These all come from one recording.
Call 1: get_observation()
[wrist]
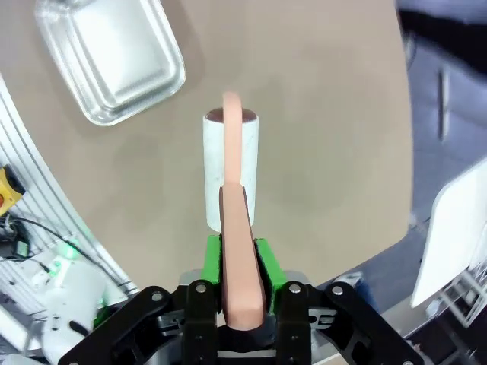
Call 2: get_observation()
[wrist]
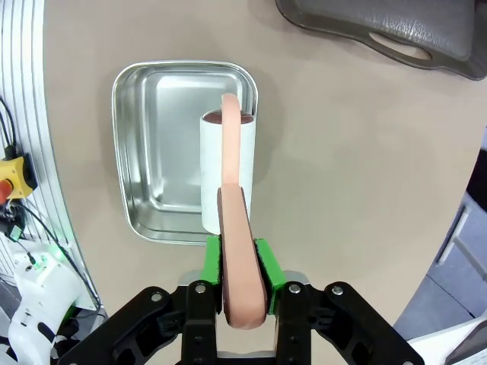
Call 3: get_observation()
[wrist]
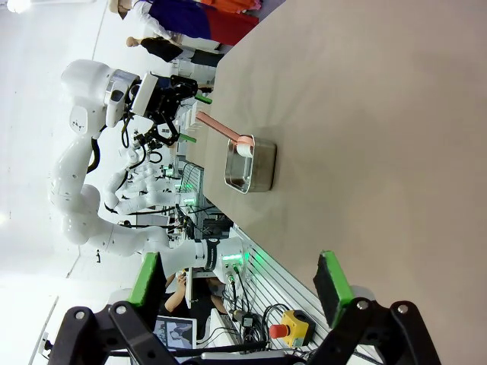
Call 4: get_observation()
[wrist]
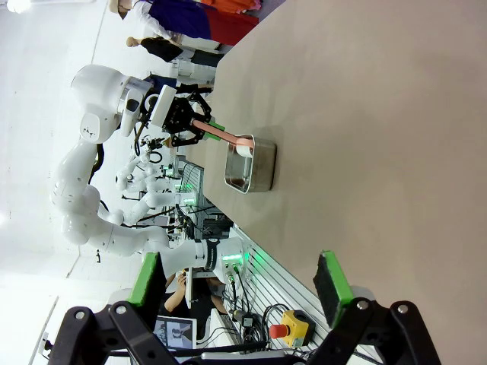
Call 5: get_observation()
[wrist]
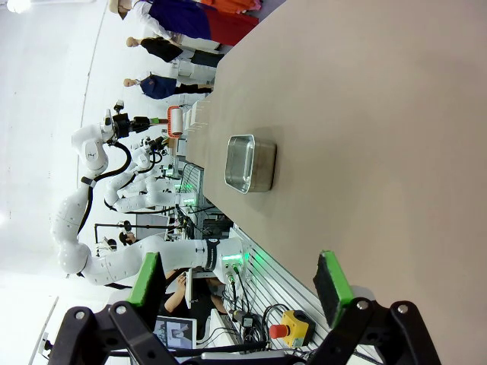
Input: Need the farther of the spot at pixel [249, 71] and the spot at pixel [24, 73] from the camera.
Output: spot at pixel [24, 73]
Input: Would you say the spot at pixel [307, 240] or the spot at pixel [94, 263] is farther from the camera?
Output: spot at pixel [94, 263]
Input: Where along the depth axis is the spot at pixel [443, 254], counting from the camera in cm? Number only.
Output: 22.1
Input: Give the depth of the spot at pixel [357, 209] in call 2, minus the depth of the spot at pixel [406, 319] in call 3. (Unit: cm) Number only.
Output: 26.2
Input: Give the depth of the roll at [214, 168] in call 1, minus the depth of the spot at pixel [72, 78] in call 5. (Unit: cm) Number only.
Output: -312.4
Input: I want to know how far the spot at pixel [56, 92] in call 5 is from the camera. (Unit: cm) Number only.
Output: 328.3
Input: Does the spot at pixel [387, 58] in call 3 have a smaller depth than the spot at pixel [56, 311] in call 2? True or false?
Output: true
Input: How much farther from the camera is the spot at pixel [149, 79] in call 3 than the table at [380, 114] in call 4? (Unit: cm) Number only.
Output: 13.4
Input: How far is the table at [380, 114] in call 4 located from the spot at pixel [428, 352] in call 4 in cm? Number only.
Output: 31.1
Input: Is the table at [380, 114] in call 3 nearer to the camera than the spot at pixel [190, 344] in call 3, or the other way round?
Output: table at [380, 114] in call 3
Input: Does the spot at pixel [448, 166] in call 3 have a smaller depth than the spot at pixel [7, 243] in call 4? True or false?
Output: true
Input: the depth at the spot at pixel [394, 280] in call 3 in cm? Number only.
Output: 27.7
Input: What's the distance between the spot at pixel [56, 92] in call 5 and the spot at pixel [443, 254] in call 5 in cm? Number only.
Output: 453.7
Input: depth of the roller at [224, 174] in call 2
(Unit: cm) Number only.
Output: 18.5
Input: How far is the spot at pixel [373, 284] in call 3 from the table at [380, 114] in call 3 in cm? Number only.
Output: 21.5
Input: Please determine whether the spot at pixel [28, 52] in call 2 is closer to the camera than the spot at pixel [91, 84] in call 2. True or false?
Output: false
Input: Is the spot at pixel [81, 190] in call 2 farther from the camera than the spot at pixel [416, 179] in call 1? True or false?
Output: false
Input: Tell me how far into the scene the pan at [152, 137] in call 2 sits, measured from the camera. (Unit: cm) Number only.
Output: 29.0
